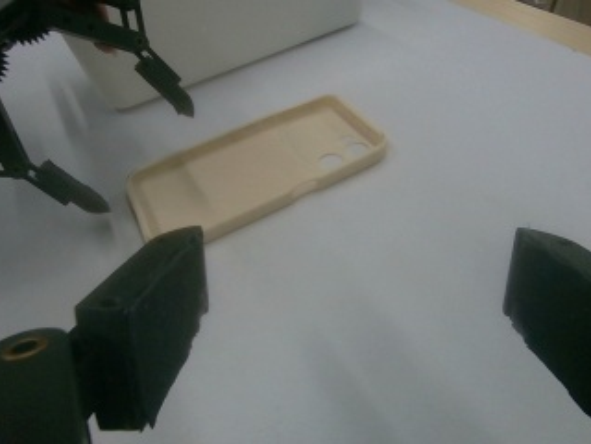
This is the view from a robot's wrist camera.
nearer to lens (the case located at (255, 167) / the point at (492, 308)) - the point at (492, 308)
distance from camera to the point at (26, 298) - 23.3 centimeters
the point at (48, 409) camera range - 5.1 centimeters
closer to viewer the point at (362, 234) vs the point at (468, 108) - the point at (362, 234)
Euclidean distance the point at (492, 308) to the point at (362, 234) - 7.9 centimeters
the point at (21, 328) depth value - 22.1 centimeters
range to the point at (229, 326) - 20.6 centimeters
